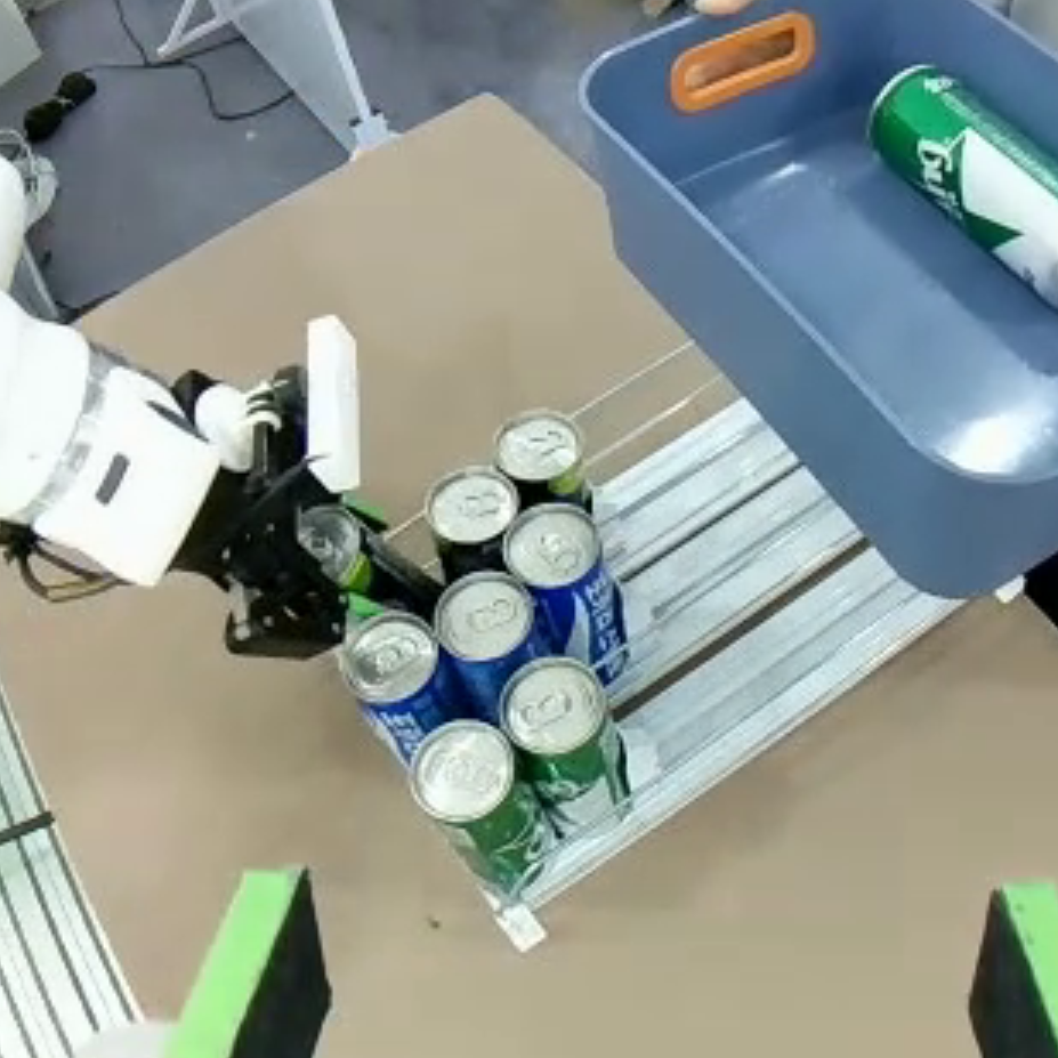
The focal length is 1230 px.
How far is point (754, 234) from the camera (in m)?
0.59
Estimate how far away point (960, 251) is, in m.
0.57
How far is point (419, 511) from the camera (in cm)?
83.6
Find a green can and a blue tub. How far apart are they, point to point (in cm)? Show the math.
Green can: pixel (467, 789), depth ≈ 57.8 cm
Blue tub: pixel (967, 416), depth ≈ 53.0 cm
Gap across the image ≈ 28.6 cm
Depth gap = 57.8 − 53.0 = 4.8 cm
Total distance = √(gap across the image² + depth gap²) = √(28.6² + 4.8²) = 29.0 cm
